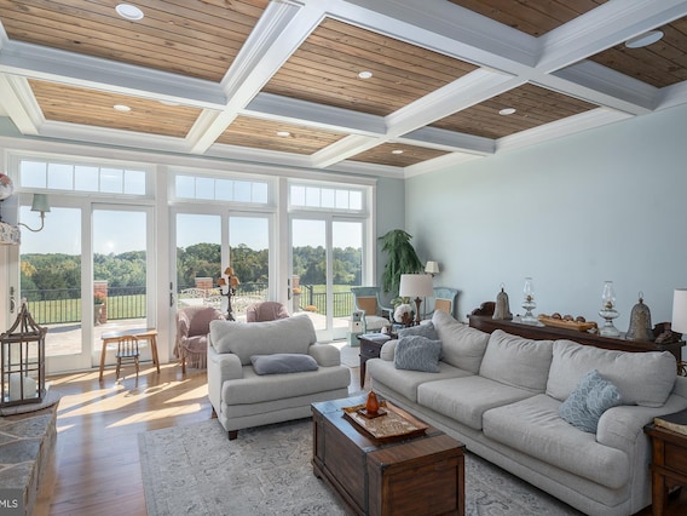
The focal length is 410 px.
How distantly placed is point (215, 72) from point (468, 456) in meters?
3.78

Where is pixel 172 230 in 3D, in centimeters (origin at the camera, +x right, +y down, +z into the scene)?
(-240, -38, 561)

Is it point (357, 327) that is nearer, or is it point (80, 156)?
point (80, 156)

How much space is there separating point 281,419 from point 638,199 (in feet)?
13.9

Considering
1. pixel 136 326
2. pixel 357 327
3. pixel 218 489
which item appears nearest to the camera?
pixel 218 489

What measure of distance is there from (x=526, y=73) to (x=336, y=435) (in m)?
3.10

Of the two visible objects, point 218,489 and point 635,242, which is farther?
point 635,242

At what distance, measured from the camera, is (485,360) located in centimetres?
359

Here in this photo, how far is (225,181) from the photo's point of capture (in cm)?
611

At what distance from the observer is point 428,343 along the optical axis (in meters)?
3.81

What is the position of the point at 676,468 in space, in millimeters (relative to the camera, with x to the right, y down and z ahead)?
(1695, 1070, 2152)

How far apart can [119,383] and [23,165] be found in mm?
2913

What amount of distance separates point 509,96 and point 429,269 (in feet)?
10.5

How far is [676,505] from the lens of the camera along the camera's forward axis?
2.43 meters

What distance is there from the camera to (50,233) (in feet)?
16.1

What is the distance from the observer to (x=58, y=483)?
8.39 feet

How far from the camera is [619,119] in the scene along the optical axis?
178 inches

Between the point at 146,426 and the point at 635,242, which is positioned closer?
the point at 146,426

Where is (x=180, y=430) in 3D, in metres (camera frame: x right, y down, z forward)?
(-1.37, 1.45, 3.37)

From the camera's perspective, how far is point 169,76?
3605 mm

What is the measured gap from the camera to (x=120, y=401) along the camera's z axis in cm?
402

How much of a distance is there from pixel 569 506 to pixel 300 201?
17.6ft

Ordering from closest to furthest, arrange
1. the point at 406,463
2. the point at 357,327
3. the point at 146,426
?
the point at 406,463
the point at 146,426
the point at 357,327
